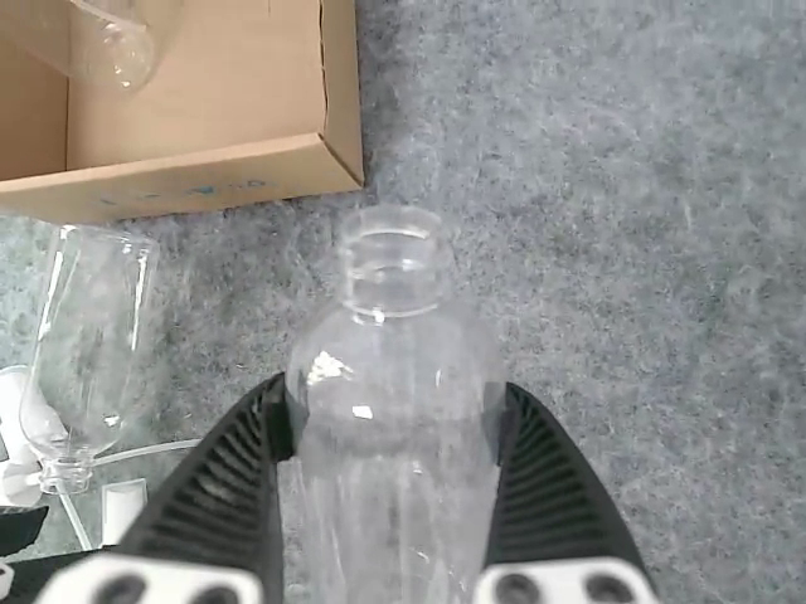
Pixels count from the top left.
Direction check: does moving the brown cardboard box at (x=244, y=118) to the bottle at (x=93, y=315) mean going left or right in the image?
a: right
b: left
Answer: b: left
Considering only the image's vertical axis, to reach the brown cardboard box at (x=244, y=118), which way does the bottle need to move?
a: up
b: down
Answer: a: up
